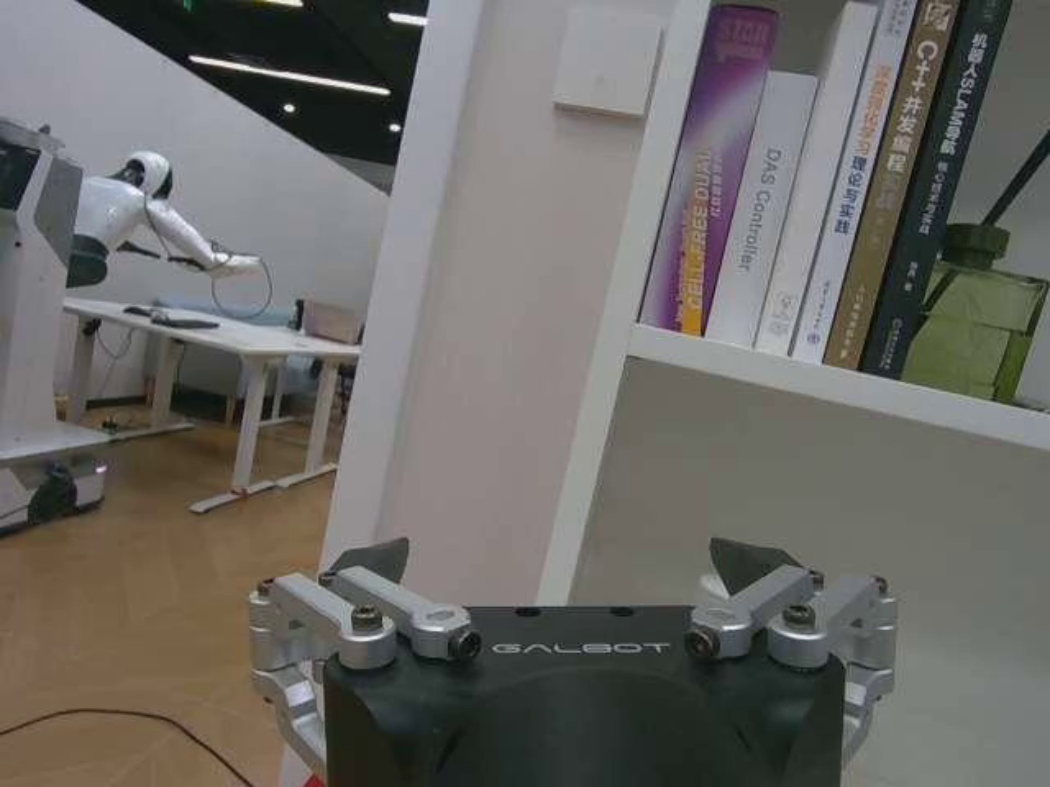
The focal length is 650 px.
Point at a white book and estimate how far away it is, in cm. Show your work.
Pixel: (778, 138)
Edge pixels: (737, 201), (785, 213)
Span in the image = √((785 − 737)² + (213 − 201)²) = 49 px
True span ≈ 2.9 cm
Distance from the camera = focal length × true span ÷ span in the image = 650 × 2.9 ÷ 49 = 38.5 cm
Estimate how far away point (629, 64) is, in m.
0.578
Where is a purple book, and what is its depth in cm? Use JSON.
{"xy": [742, 31], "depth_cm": 38.9}
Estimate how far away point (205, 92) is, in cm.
407.6
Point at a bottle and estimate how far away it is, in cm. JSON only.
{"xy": [972, 345], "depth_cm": 43.0}
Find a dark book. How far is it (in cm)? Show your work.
Pixel: (921, 238)
Edge pixels: (914, 179), (955, 190)
Span in the image = √((955 − 914)² + (190 − 179)²) = 42 px
True span ≈ 2.4 cm
Distance from the camera = focal length × true span ÷ span in the image = 650 × 2.4 ÷ 42 = 37.1 cm
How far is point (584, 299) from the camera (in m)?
0.608
